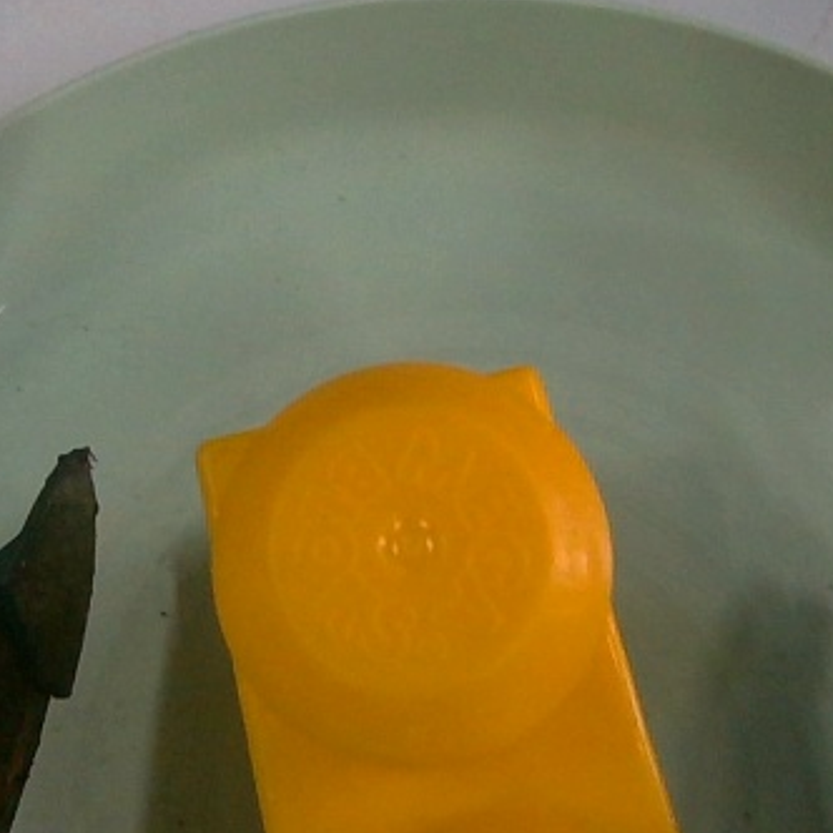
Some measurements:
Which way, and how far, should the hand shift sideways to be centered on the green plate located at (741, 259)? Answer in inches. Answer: Right 1.3 inches
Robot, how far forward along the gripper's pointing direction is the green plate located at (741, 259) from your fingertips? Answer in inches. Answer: Around 1.6 inches
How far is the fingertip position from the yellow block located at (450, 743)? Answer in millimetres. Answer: Around 30 millimetres
